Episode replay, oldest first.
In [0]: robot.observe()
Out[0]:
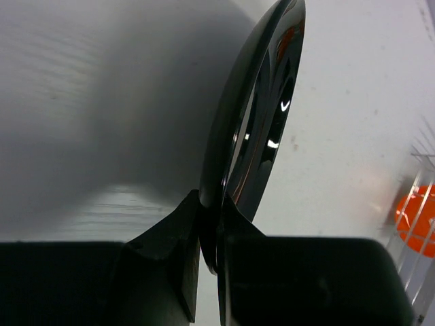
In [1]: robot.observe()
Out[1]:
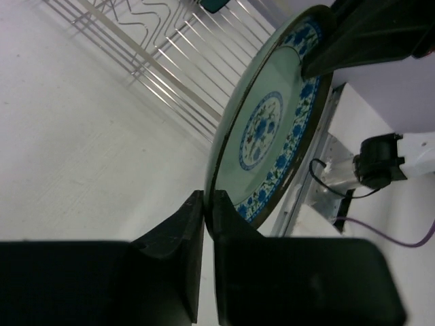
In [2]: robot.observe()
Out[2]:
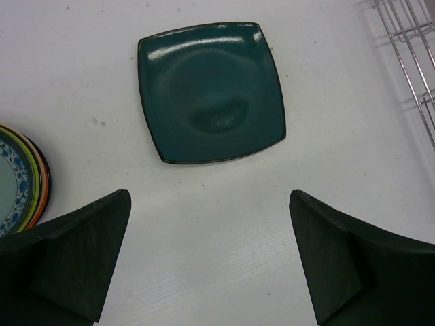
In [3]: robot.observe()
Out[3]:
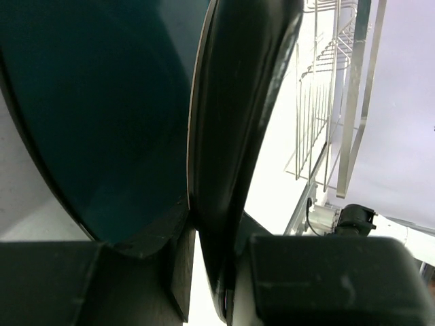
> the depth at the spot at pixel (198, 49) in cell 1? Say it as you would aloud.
Fifty-one centimetres.
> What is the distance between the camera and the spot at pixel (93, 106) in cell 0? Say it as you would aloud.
Thirteen centimetres.
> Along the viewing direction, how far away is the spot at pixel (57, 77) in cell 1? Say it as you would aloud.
Thirty-eight centimetres.
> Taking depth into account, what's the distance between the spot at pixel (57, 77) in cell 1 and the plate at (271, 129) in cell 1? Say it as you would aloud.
Thirty-four centimetres.
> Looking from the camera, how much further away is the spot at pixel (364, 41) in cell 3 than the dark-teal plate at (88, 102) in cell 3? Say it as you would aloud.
Seventeen centimetres.
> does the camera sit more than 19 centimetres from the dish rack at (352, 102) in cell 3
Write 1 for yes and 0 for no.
1
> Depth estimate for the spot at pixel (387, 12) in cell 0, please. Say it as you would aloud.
Twenty-eight centimetres.
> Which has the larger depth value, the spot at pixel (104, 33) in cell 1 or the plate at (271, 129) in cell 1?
The spot at pixel (104, 33) in cell 1.
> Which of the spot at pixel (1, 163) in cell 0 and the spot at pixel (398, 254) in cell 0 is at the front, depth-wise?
The spot at pixel (1, 163) in cell 0.
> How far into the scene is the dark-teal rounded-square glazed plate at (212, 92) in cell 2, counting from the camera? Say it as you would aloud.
Thirty-five centimetres.
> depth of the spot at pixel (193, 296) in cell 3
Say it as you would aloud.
Twenty-nine centimetres.
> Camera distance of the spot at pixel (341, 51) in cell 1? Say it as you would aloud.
Seventeen centimetres.
